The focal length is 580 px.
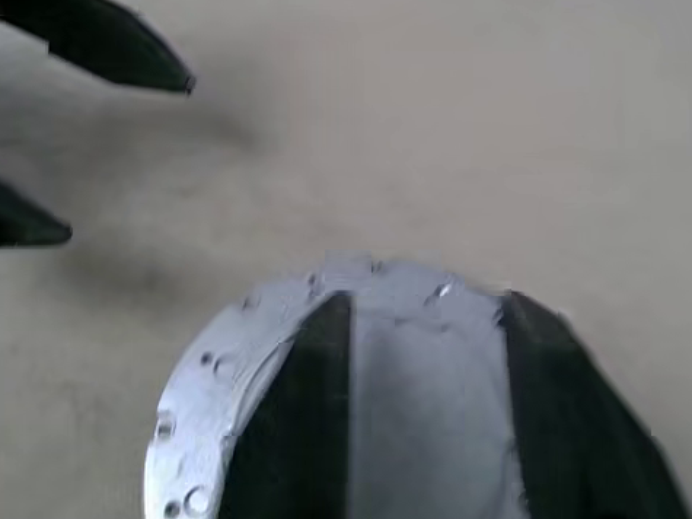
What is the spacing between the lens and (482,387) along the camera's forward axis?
9.0cm

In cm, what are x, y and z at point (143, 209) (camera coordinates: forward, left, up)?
(19.0, 6.6, 1.7)

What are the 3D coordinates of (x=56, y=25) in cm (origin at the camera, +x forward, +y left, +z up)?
(17.9, 9.2, 7.4)

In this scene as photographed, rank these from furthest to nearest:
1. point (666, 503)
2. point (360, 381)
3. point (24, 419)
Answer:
point (24, 419), point (360, 381), point (666, 503)

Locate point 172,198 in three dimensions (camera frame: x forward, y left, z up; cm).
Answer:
(19.3, 5.8, 2.0)

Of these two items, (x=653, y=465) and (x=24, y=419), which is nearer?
(x=653, y=465)

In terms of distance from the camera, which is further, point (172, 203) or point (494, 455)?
point (172, 203)

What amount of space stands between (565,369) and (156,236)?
0.466 ft

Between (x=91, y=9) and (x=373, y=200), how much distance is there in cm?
10.6

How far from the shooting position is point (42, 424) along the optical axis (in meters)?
0.15

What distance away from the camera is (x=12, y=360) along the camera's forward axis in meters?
0.16

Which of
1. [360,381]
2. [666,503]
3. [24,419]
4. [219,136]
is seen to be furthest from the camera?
[219,136]

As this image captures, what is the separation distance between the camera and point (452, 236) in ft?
0.59

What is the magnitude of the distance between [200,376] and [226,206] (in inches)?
3.30

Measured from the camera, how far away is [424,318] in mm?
101

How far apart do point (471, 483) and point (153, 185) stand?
15.1 centimetres

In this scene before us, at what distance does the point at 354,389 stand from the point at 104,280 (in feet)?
0.36

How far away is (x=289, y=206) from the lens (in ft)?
0.62

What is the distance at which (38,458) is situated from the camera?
14.5 centimetres

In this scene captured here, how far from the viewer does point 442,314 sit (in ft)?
0.33

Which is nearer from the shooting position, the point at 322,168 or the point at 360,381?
the point at 360,381

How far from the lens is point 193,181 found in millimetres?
197

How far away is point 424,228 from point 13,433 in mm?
125
